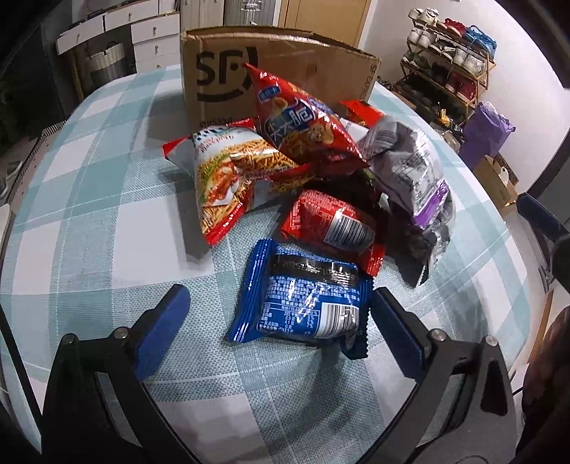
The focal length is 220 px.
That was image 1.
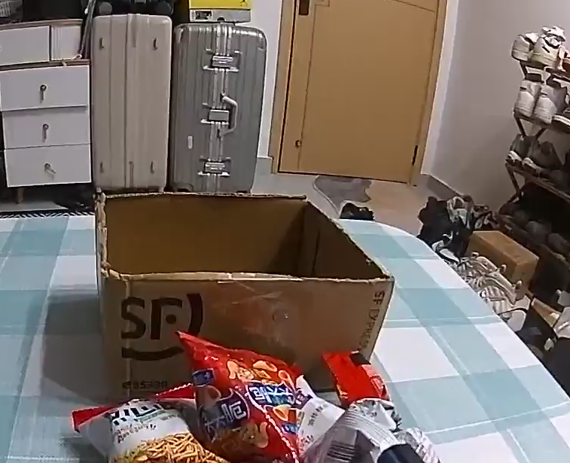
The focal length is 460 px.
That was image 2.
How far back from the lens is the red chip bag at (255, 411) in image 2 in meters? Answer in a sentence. I'd estimate 0.258 m.
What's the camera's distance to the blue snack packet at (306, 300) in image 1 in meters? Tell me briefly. 0.115 m from the camera.
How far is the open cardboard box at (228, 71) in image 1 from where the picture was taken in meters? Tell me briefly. Roughly 0.172 m.
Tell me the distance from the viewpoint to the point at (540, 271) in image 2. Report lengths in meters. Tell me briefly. Looks like 1.981 m.
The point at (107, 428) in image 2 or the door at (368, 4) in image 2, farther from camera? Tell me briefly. Probably the door at (368, 4) in image 2.
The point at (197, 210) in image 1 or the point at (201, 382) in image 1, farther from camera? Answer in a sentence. The point at (197, 210) in image 1 is further.
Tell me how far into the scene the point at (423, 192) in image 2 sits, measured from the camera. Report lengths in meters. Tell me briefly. About 3.279 m.
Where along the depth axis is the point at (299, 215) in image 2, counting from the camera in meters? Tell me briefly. Around 0.552 m.
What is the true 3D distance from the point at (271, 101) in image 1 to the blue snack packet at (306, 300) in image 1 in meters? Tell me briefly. Estimated: 0.130 m.
